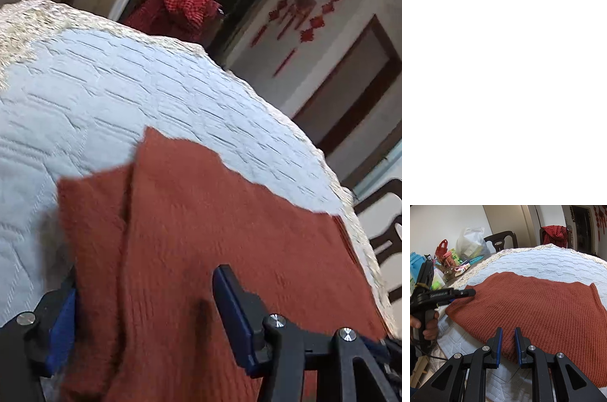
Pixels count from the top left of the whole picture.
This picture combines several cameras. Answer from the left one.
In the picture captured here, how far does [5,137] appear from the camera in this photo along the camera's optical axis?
12.7 cm

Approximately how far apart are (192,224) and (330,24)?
275.3 cm

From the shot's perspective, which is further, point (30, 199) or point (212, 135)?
point (212, 135)

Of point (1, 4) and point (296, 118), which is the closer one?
point (1, 4)

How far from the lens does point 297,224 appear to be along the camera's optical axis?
10.00 inches

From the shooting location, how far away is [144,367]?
0.290ft

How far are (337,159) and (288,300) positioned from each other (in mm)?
3149

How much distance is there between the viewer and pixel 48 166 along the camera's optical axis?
0.14m

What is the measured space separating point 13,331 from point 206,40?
3.769ft

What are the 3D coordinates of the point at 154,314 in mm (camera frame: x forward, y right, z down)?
(107, -19, 51)

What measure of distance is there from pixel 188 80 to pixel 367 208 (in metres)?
0.80

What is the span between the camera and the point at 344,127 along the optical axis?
271.2cm

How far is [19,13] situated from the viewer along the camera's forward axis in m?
0.27

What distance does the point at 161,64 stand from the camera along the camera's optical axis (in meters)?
0.37

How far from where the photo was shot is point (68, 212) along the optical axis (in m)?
0.12

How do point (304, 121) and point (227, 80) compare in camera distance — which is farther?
point (304, 121)

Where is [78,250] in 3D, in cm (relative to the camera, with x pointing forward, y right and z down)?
(10.5, -5.4, 2.2)

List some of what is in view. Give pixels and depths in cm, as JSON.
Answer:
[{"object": "garment", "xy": [197, 248], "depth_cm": 14.6}]
